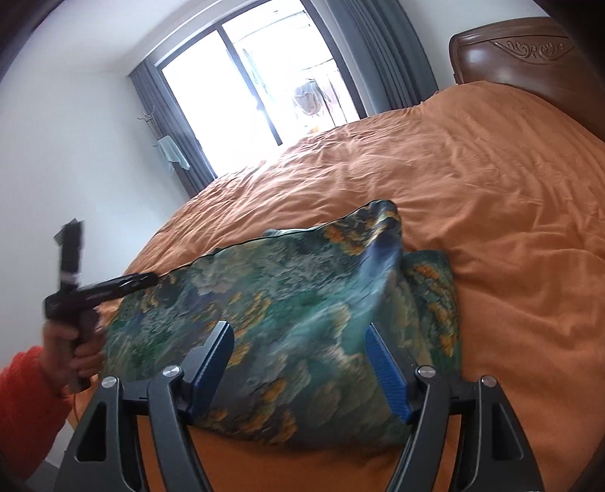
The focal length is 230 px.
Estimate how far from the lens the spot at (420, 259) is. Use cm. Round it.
About 20 cm.
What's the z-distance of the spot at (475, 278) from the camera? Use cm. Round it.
About 18 cm.
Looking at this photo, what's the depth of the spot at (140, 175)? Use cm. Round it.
About 176 cm.
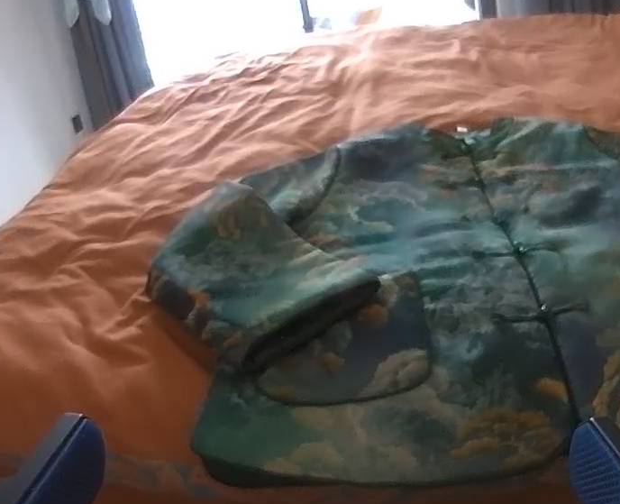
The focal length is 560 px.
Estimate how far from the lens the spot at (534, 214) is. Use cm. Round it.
About 55 cm.
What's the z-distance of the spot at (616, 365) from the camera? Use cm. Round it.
About 35 cm.
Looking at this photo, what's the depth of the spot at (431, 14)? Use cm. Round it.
About 282 cm.
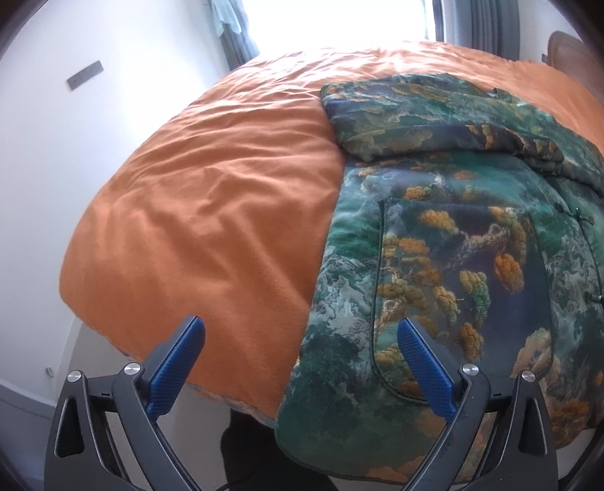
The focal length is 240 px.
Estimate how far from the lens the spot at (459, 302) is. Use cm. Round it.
About 11 cm.
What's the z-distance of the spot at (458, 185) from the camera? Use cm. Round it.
About 16 cm.
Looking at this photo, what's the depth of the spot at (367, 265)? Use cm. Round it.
About 14 cm.
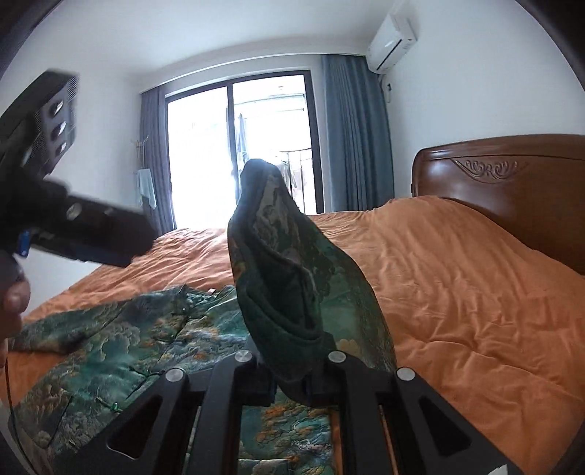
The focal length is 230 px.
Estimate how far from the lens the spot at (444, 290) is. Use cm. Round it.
About 43 cm.
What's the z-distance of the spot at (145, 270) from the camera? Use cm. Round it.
About 73 cm.
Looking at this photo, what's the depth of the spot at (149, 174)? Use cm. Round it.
About 200 cm.
